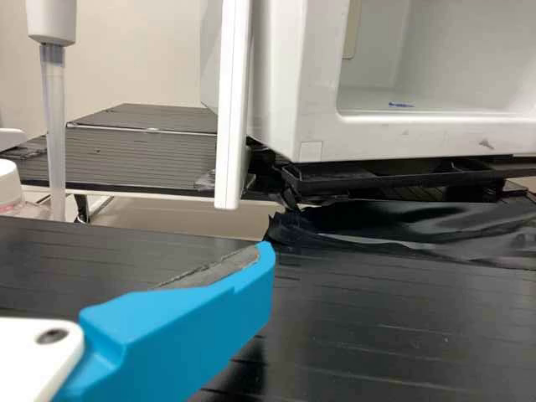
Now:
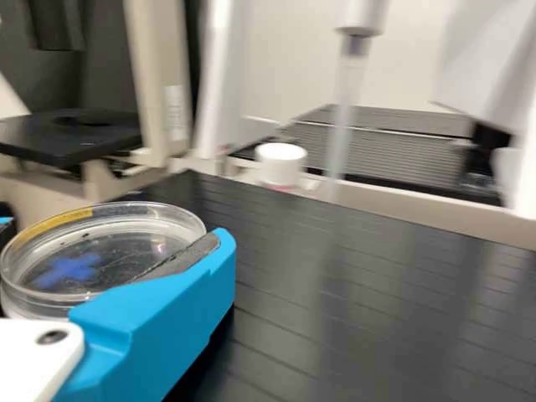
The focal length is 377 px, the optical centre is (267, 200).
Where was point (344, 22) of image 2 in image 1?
[29, 29]
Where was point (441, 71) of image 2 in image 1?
[203, 72]
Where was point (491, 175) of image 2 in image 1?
hidden
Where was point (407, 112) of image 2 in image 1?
[197, 110]
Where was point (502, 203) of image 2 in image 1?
hidden
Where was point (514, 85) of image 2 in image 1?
hidden
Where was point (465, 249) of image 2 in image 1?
[157, 253]
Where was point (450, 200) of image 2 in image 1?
[185, 200]
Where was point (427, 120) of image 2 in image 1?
[210, 117]
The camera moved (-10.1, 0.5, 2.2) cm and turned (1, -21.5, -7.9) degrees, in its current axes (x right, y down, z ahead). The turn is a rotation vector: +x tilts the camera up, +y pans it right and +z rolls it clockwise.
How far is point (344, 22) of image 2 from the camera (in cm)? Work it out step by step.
In image 1: (29, 29)
Lens distortion: small
Without the rotation = (29, 29) rotated by (-1, 21.5, 7.9) degrees = (217, 41)
Disparity in x = 217 - 344 = -127 px
Pixels from centre = 217 - 267 = -50 px
Depth = (focal length * move right - pixels from centre * move ahead) / disparity = (377 * (-10.1) - (-50) * 2.2) / (-127) = (-3807.7 - (-110)) / (-127) = -3697.7 / (-127) = 29.1 cm
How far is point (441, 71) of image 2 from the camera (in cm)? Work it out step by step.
In image 1: (203, 72)
Lens distortion: small
Without the rotation = (203, 72) rotated by (-1, 21.5, 7.9) degrees = (364, 80)
Disparity in x = 364 - 441 = -77 px
Pixels from centre = 364 - 267 = 97 px
Depth = (focal length * move right - pixels from centre * move ahead) / disparity = (377 * (-10.1) - 97 * 2.2) / (-77) = (-3807.7 - 213.4) / (-77) = -4021.1 / (-77) = 52.2 cm
